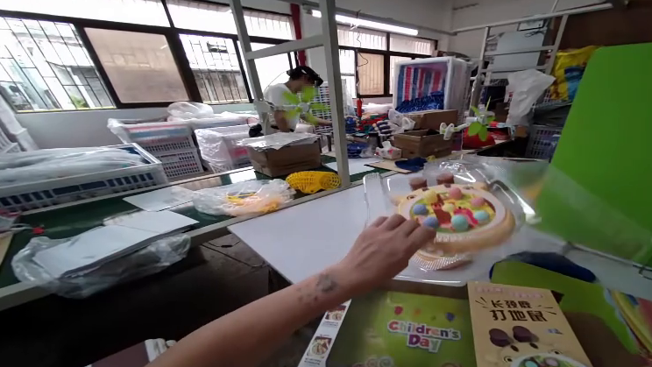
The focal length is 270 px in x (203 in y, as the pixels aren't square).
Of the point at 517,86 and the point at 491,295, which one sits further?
the point at 517,86

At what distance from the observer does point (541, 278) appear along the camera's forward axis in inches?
21.01

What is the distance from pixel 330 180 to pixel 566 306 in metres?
0.923

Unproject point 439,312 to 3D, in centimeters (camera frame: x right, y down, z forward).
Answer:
(21.9, 33.1, 48.7)

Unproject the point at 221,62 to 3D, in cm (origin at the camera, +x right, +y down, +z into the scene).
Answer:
(-162.2, -254.6, 474.5)

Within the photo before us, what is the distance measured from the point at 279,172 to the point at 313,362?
119.4 cm

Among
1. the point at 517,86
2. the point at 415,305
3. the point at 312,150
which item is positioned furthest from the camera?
the point at 517,86

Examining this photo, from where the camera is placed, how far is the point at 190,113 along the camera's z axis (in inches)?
155.64

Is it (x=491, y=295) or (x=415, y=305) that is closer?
(x=491, y=295)

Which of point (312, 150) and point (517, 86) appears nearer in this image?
point (312, 150)

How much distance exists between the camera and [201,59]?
4078 millimetres

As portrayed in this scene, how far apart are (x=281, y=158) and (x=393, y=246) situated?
1188 mm

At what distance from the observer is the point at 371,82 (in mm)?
6554

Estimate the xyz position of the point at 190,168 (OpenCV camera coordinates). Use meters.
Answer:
(-1.758, -0.253, 3.952)

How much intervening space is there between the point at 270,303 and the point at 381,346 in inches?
11.59

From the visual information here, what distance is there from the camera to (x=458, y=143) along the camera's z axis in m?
1.695

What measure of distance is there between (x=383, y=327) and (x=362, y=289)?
0.273 metres

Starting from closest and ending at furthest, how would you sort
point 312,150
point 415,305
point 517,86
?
point 415,305 < point 312,150 < point 517,86

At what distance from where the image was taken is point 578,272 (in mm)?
522

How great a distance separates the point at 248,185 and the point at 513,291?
43.66 inches

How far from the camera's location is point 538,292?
1.376 ft

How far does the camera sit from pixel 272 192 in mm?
1051

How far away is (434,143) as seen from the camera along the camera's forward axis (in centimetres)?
148.6
